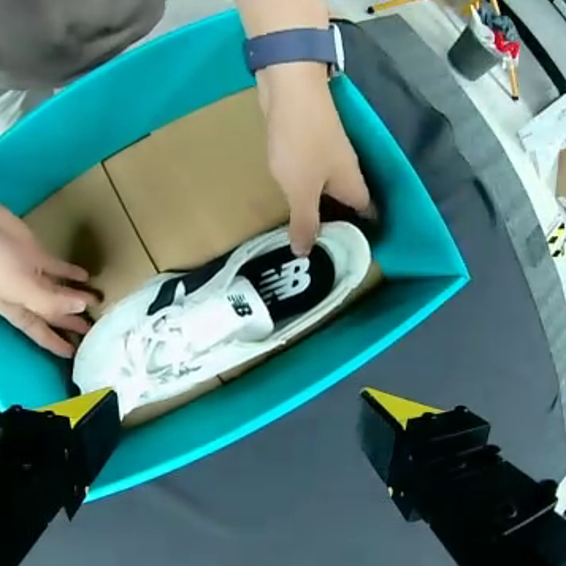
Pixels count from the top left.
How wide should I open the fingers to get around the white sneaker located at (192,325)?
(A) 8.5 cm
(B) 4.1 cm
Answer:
A
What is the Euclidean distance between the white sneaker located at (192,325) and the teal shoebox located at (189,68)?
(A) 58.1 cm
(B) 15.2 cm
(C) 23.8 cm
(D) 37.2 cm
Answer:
C
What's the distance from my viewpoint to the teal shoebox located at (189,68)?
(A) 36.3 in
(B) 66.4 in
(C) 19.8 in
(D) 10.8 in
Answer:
D
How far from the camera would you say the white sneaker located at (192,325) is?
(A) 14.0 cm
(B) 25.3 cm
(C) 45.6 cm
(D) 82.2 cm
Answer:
B
